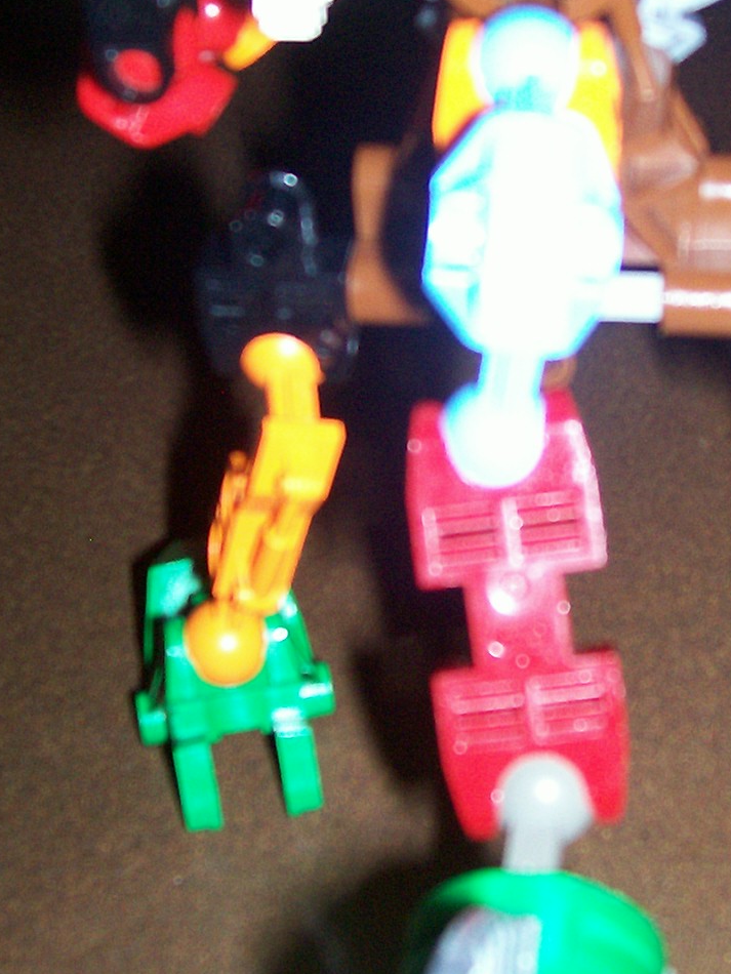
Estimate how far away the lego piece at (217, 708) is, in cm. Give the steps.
Opposite edges: (187, 545), (187, 828)
True span ≈ 3.5 cm
Span in the image = 828 - 545 = 283 px
Focal length ≈ 2060 px
Depth = focal length * true span / span in the image = 2060 * 3.5 / 283 = 25.5 cm
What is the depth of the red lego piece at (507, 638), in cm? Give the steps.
Opposite edges: (431, 403), (491, 838)
True span ≈ 4.8 cm
Span in the image = sqrt((491 - 431)^2 + (838 - 403)^2) = 439 px
Depth = focal length * true span / span in the image = 2060 * 4.8 / 439 = 22.5 cm
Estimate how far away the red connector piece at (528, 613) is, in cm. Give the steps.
Opposite edges: (437, 403), (491, 839)
True span ≈ 4.7 cm
Span in the image = sqrt((491 - 437)^2 + (839 - 403)^2) = 439 px
Depth = focal length * true span / span in the image = 2060 * 4.7 / 439 = 22.1 cm
